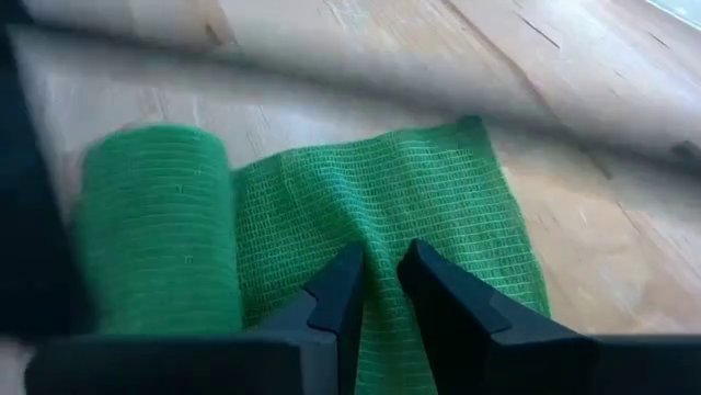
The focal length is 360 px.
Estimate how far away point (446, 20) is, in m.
0.157
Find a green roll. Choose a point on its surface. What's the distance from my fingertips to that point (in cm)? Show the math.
Where the fingertips would meet: at (391, 258), depth ~ 10.9 cm
Green roll: at (154, 213), depth ~ 10.7 cm
Forward = object depth - fingertip depth = 10.7 - 10.9 = -0.2 cm
Right of the fingertips ~ -7.2 cm
Down from the fingertips ~ -1.4 cm
Total distance = sqrt(forward**2 + right**2 + down**2) = sqrt((-0.2)**2 + (-7.2)**2 + (-1.4)**2) = 7.3 cm
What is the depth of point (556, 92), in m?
0.134
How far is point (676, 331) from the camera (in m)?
0.098
